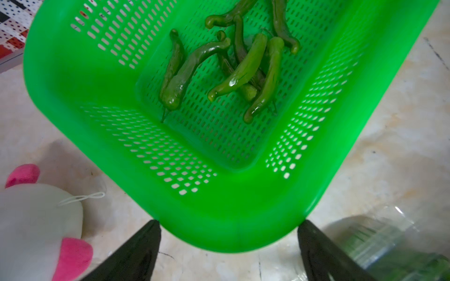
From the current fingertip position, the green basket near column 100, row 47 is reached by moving 14 cm to the left, 9 cm up and 14 cm forward.
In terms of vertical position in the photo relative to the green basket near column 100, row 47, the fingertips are further down.
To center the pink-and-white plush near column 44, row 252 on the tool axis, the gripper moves 18 cm to the left and 7 cm down.
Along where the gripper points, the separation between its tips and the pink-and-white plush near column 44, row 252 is 3 cm.
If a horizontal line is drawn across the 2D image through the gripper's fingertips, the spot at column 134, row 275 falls below it.
